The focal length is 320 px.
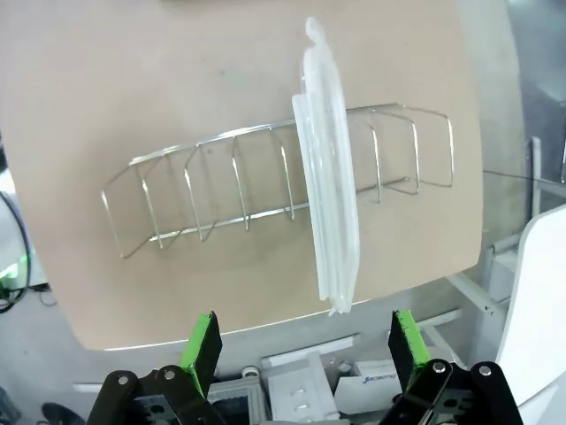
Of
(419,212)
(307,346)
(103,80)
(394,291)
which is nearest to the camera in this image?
(103,80)

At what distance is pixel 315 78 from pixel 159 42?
21.2cm

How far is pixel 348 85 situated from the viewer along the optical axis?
0.317 meters

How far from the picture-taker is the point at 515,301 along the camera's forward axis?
456 millimetres

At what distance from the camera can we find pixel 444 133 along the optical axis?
34.5cm

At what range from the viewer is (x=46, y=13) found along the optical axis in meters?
0.246

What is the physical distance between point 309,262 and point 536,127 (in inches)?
66.31

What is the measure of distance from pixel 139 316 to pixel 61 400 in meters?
1.881

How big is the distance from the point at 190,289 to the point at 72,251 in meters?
0.159

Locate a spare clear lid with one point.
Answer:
(329, 204)

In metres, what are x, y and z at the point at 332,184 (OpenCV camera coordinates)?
(0.029, -0.021, 0.184)

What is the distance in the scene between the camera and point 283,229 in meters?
0.355

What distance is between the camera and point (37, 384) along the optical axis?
1.373m

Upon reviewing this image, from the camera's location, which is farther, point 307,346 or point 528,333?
point 307,346

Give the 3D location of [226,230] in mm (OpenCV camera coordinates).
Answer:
(-61, 12, 348)

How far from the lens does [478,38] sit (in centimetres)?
112.9

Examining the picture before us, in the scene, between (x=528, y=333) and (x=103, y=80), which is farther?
(x=528, y=333)

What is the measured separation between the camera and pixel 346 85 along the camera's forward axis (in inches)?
12.49
